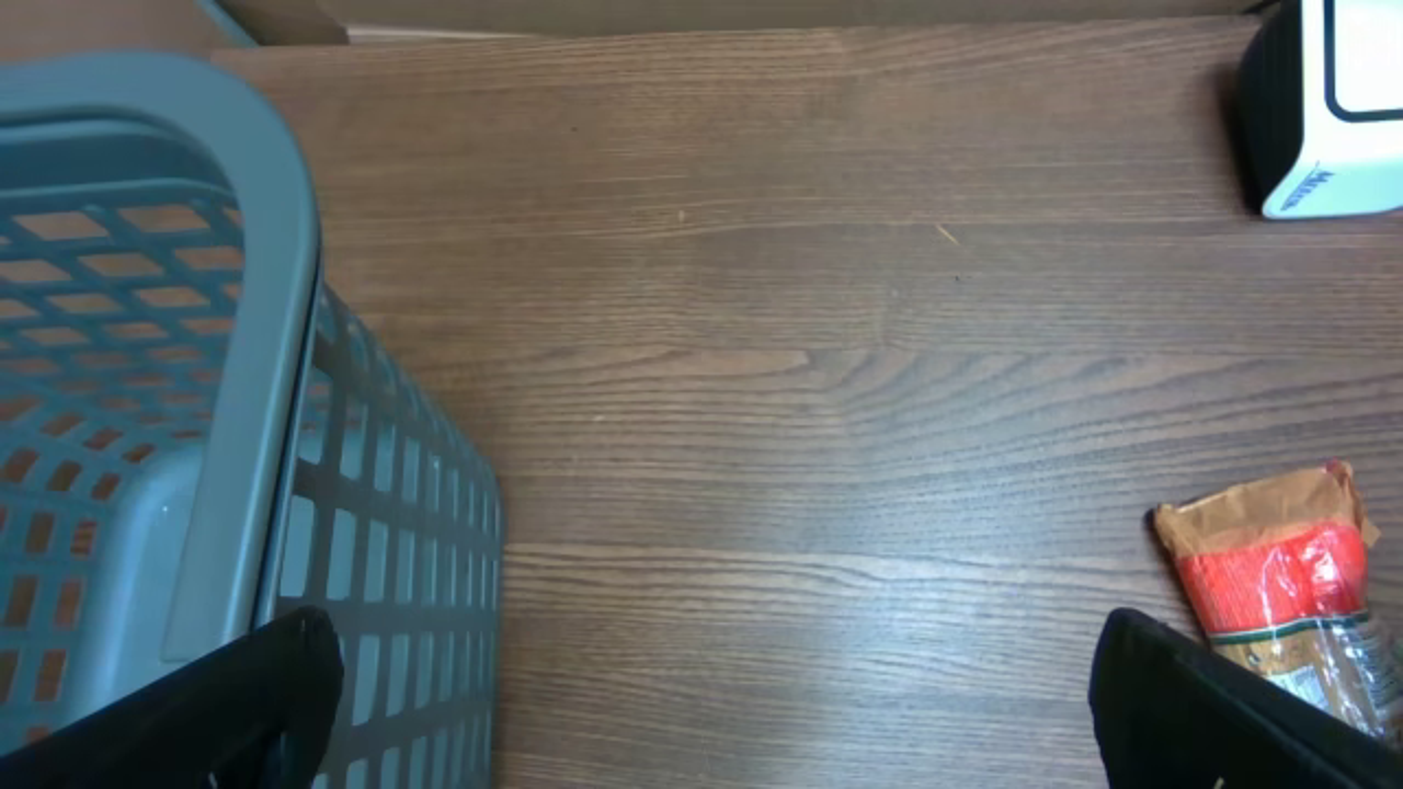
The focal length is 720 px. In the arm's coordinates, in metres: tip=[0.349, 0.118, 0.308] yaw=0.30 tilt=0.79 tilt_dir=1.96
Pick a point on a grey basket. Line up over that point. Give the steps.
Grey basket: pixel (246, 481)
Where the gripper would land: (749, 645)
Error right in the image ≈ -0.099 m
Error up in the image ≈ 0.032 m
Image right, in the arm's axes = (cos(yaw), sin(yaw)) = (cos(0.30), sin(0.30)) = (0.955, 0.296)
Image up, in the arm's axes = (-sin(yaw), cos(yaw)) = (-0.296, 0.955)
Move = error right * image right + error up * image up = -0.099 * (0.955, 0.296) + 0.032 * (-0.296, 0.955) = (-0.104, 0.001) m
Target = tip + move = (0.349, 0.118) + (-0.104, 0.001) = (0.245, 0.119) m
Length of the move = sqrt((-0.104)^2 + 0.001^2) = 0.104 m
Lined up already (within 0.02 m)? 0.104 >= 0.02, so no
